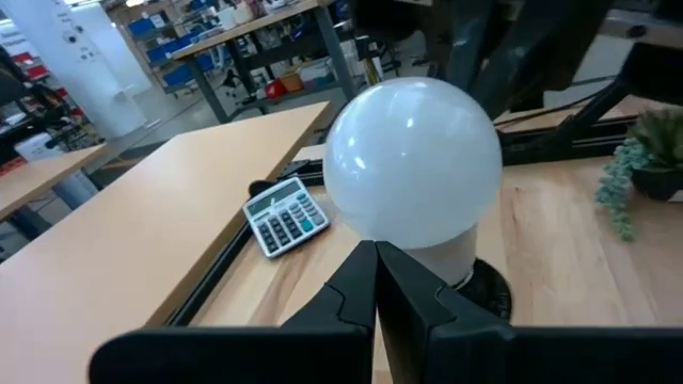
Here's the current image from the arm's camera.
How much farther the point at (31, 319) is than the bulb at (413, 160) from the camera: 54.1 cm.
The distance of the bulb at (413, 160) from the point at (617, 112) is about 62.6 cm.
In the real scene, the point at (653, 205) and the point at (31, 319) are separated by 102.5 cm, point to point.
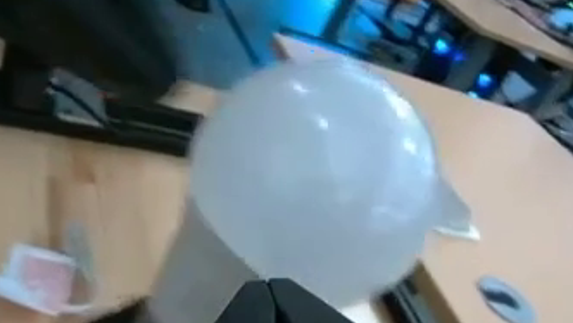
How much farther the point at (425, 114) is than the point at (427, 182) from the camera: 99.5 cm.
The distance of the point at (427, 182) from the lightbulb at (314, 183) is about 2.5 cm.
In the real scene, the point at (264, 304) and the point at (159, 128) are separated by 57.0 cm, point to point.
